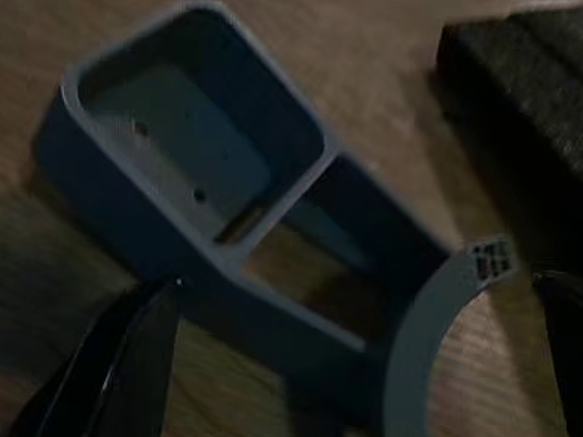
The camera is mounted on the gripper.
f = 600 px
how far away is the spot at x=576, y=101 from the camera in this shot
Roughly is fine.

Approximately 7 in.

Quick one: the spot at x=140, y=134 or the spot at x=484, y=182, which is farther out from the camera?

It's the spot at x=484, y=182.

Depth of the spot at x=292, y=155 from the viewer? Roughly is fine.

6 in from the camera.

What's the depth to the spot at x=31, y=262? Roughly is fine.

Somewhere near 5 in.

